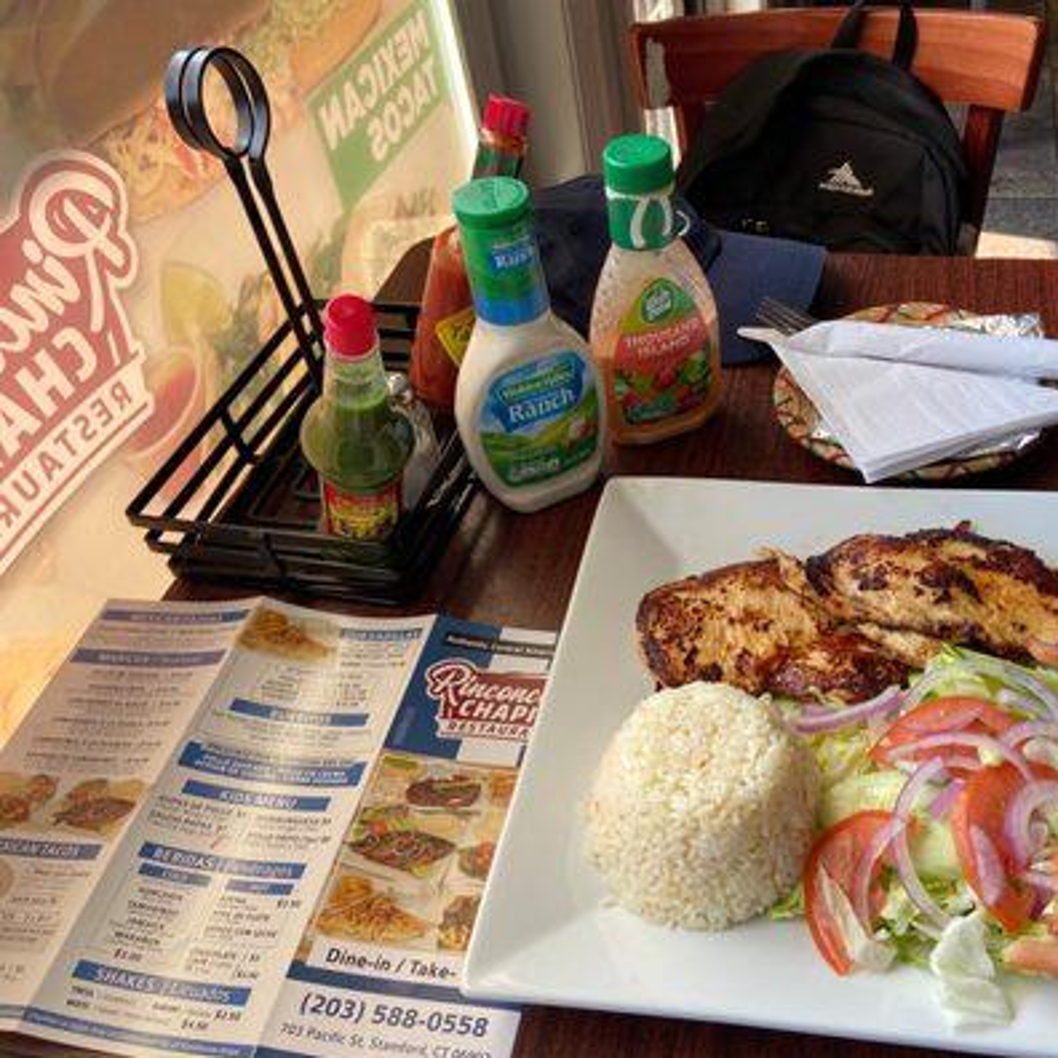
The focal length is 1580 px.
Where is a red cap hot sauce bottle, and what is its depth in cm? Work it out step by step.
Position in the image: (450, 265)
Edge pixels: (426, 404), (508, 97)
Size in the image = √((508 − 426)² + (404 − 97)²) = 318 px
Real size ≈ 15.4 cm
Distance = focal length × real size ÷ size in the image = 1580 × 15.4 ÷ 318 = 76.5 cm
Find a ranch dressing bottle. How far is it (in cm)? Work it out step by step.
Position in the image: (519, 362)
Edge pixels: (487, 180), (546, 503)
Size in the image = √((546 − 487)² + (503 − 180)²) = 328 px
Real size ≈ 14.7 cm
Distance = focal length × real size ÷ size in the image = 1580 × 14.7 ÷ 328 = 70.8 cm
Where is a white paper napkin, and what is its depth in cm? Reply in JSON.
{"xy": [941, 348], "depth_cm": 77.8}
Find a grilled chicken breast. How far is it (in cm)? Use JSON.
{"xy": [866, 615], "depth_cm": 67.8}
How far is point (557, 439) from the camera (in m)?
0.732
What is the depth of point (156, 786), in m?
0.649
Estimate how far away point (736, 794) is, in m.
0.583
